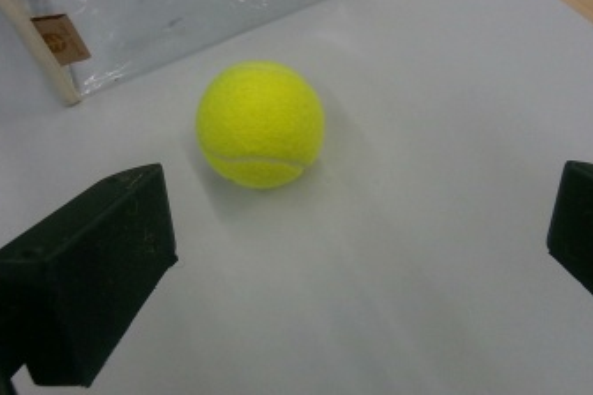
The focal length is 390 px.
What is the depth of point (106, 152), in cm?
23.2
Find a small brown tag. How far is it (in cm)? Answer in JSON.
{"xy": [62, 39], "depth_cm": 21.7}
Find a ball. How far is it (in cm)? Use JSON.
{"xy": [260, 124], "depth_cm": 17.4}
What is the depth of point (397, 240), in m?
0.212
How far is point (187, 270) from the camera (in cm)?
20.1
